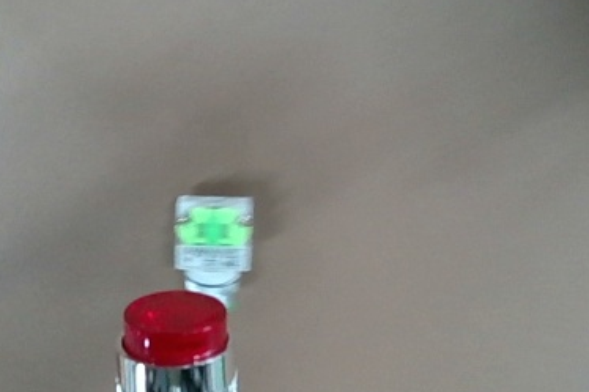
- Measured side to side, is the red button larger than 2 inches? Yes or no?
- No
